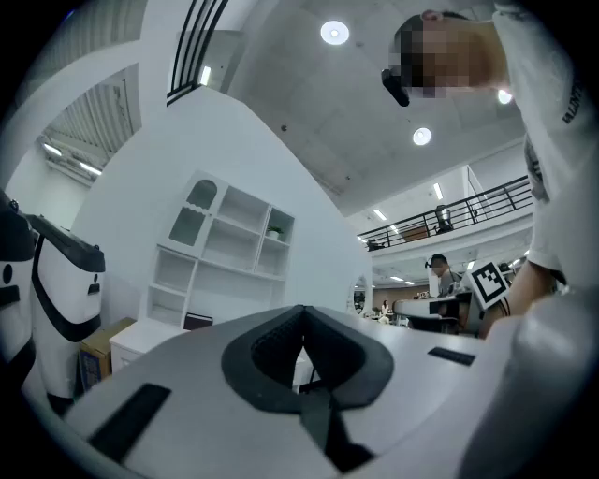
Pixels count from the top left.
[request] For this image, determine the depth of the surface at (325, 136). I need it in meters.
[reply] It's about 3.345 meters away.
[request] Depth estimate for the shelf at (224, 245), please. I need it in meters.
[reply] About 1.133 meters from the camera.
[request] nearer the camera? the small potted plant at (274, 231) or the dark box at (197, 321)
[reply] Looks like the dark box.
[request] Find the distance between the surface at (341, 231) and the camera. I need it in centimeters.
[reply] Depth: 224.3 centimeters.
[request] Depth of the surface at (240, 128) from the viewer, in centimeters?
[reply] The surface at (240, 128) sits about 153.4 centimeters away.
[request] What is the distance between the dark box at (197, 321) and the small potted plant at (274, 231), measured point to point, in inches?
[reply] Around 36.9 inches.
